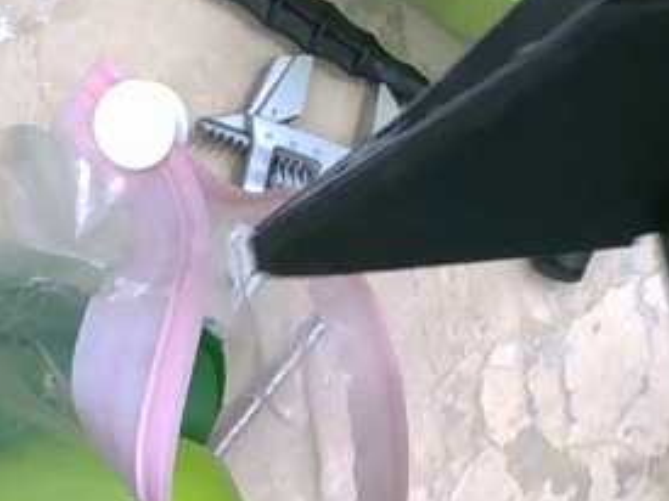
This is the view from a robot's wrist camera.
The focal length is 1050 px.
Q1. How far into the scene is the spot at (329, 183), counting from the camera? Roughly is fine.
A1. 0.19 m.

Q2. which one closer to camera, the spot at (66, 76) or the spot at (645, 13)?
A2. The spot at (645, 13).

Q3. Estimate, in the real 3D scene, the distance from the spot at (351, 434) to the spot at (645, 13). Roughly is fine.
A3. 0.28 m.

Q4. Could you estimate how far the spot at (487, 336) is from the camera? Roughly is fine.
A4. 0.46 m.

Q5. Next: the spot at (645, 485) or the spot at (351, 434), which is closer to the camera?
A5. The spot at (351, 434).

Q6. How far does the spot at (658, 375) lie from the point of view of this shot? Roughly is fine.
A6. 0.50 m.

